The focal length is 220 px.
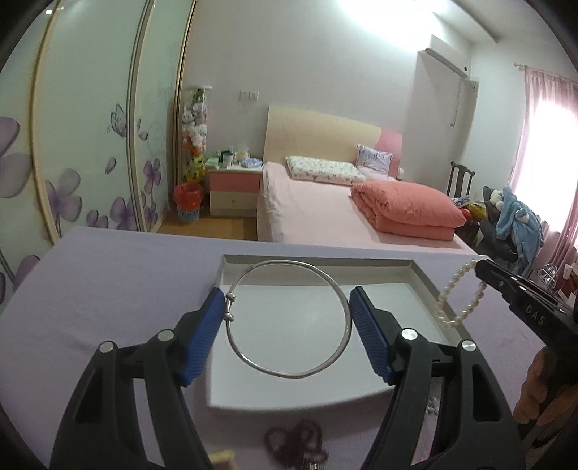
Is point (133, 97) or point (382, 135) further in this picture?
point (382, 135)

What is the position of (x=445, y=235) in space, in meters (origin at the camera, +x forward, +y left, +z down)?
(1.210, -1.046, 0.000)

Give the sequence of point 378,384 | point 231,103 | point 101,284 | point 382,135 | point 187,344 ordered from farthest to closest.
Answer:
point 382,135 → point 231,103 → point 101,284 → point 378,384 → point 187,344

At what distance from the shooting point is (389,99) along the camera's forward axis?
1875mm

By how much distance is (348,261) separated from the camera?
33.7cm

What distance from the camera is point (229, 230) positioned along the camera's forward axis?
179.6 centimetres

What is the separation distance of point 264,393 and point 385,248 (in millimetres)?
1039

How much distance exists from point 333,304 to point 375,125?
90.86 inches

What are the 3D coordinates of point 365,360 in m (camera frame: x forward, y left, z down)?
(0.216, -0.088, 0.144)

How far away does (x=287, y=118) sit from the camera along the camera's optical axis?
1.864m

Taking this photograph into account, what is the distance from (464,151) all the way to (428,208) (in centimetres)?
214.3

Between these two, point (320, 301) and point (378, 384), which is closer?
point (378, 384)

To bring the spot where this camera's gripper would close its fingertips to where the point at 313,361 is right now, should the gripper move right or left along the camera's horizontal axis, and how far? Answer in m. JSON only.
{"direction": "right", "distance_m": 0.027}

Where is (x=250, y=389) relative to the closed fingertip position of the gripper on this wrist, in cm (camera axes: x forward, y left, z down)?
(4.4, 3.6, 11.3)

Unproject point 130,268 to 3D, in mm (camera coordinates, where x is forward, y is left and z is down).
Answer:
(282, 248, 51)

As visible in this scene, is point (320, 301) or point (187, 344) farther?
point (320, 301)

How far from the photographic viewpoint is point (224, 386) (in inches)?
6.71

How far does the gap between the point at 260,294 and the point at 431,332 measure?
0.842ft

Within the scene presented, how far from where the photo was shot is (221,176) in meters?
1.785

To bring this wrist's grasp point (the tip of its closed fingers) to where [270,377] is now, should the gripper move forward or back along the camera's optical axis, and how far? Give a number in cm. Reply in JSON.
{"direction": "forward", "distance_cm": 6.0}

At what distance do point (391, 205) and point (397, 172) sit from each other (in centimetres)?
140.2

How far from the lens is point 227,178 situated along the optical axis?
1802 millimetres

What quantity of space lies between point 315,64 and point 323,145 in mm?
849

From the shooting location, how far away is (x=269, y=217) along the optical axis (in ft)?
4.045

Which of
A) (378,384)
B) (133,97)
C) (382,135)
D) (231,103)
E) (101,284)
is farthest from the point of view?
(382,135)

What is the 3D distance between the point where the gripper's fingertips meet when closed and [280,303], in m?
0.159

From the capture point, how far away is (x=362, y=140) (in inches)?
80.07
